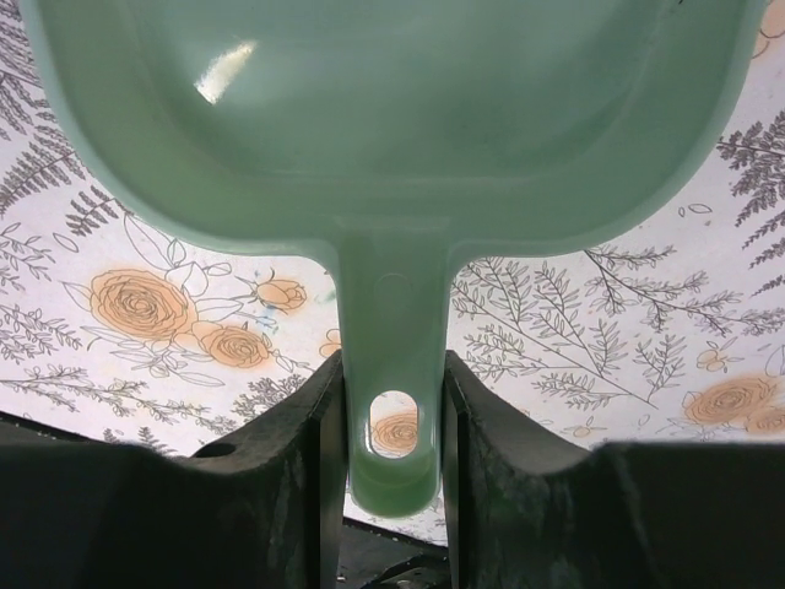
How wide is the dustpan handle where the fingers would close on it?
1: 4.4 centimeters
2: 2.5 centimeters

2

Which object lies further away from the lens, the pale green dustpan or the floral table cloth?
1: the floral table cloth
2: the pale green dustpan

1

